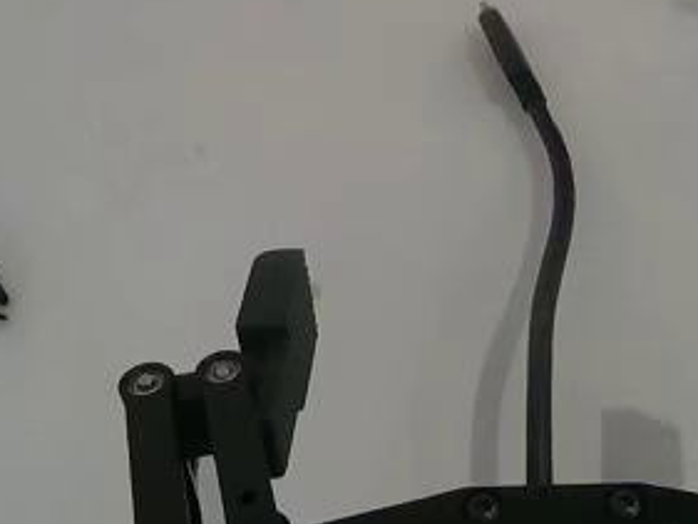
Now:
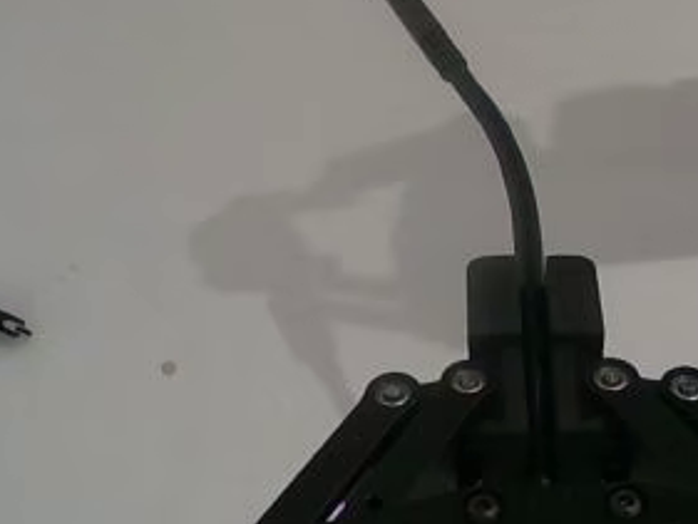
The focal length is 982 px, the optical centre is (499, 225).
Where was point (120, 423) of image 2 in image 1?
hidden
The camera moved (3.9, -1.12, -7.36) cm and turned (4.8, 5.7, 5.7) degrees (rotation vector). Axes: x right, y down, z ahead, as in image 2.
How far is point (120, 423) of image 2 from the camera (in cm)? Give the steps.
In image 1: hidden, so can't triangulate
Depth ≈ 29.9 cm
